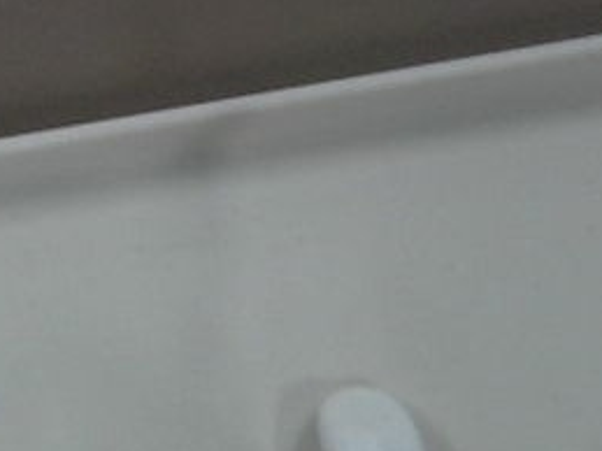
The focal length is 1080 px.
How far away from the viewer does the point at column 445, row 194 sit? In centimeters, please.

About 19.8cm

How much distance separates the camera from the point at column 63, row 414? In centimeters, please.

About 19.3cm

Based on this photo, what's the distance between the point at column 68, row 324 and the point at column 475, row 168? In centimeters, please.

About 7.9cm

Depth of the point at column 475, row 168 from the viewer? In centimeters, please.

About 19.9cm

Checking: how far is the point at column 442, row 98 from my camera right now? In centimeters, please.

About 19.7cm

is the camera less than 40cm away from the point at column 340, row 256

Yep

